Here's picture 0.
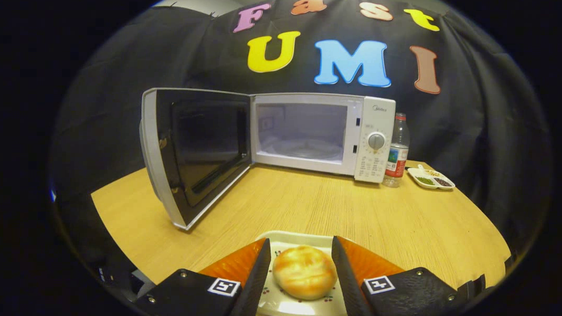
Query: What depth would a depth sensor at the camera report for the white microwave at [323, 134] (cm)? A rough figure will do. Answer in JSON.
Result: {"value_cm": 45}
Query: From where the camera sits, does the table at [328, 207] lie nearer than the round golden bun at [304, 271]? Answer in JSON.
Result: {"value": false}
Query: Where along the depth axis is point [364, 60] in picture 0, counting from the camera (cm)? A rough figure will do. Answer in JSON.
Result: {"value_cm": 59}
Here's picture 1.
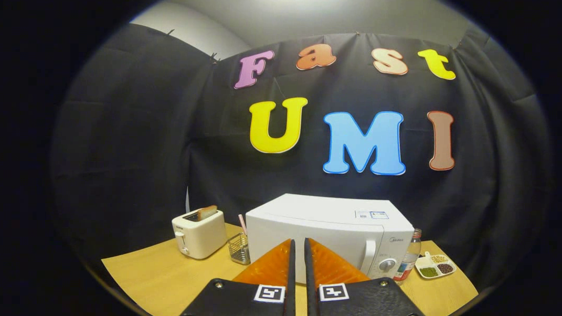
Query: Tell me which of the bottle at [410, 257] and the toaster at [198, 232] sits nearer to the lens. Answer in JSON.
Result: {"value": "bottle"}
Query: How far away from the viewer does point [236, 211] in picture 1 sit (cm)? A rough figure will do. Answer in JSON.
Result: {"value_cm": 89}
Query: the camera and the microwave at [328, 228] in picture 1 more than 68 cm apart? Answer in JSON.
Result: {"value": false}
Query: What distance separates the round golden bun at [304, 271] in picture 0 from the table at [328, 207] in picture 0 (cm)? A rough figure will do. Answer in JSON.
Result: {"value_cm": 21}
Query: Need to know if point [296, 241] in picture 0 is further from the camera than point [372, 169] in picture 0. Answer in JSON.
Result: {"value": false}
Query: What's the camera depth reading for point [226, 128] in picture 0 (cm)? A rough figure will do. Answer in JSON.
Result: {"value_cm": 37}
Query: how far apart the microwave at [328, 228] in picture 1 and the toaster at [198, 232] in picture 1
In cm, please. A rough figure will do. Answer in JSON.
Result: {"value_cm": 43}
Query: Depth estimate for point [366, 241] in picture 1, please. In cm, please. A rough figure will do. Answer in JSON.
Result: {"value_cm": 29}
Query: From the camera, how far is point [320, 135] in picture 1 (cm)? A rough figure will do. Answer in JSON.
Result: {"value_cm": 73}
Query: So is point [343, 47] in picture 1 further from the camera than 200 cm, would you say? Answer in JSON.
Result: {"value": false}
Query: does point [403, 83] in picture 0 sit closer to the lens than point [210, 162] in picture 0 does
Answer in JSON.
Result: {"value": false}
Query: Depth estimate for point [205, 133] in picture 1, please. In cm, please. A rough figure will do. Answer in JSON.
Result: {"value_cm": 101}
